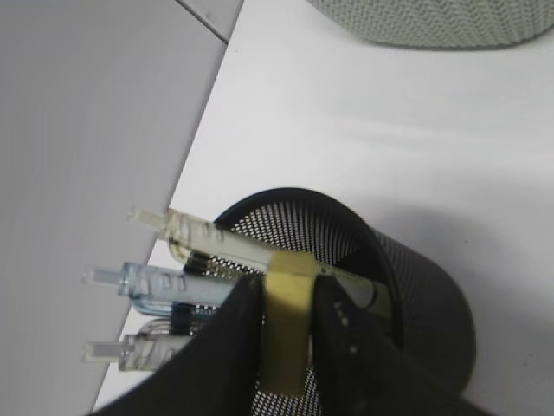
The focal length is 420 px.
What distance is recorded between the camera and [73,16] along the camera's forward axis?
25.4 centimetres

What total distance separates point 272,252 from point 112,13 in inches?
8.21

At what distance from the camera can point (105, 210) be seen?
0.961 ft

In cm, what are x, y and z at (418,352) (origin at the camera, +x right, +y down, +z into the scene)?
(3.9, 4.4, 11.8)

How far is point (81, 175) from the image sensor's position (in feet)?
0.904

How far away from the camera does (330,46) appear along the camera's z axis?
27.4 cm

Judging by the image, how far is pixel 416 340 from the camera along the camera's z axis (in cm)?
11.8

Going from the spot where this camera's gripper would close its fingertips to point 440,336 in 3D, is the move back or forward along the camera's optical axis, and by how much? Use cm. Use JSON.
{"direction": "forward", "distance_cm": 2.2}

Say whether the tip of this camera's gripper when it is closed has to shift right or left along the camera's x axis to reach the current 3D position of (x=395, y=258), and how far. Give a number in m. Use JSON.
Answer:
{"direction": "right", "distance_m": 0.033}

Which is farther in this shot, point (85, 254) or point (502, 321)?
point (85, 254)

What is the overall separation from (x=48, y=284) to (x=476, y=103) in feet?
0.885

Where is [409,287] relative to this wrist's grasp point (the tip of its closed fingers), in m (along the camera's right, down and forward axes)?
(0.036, -0.007, 0.006)

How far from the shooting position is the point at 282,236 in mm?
156

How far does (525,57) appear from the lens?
20.4 centimetres

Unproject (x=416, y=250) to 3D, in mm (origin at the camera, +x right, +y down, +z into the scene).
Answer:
(67, 28, 206)

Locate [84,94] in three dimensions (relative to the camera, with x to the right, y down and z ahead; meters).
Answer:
(-0.120, -0.061, 0.268)

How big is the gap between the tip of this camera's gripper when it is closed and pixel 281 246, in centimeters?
4.1

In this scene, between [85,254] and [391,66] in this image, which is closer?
[391,66]

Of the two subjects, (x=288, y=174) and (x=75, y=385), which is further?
(x=75, y=385)

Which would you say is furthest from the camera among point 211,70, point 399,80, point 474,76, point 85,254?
point 211,70

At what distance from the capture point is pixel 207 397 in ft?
0.212

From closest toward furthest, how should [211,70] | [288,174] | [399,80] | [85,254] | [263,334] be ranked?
[263,334]
[399,80]
[288,174]
[85,254]
[211,70]

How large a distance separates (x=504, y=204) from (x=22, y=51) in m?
0.259

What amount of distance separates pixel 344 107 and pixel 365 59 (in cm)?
3.2

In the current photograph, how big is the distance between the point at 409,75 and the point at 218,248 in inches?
6.11

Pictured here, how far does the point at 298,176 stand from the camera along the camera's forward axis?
0.850 ft

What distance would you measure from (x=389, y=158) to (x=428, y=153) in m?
0.020
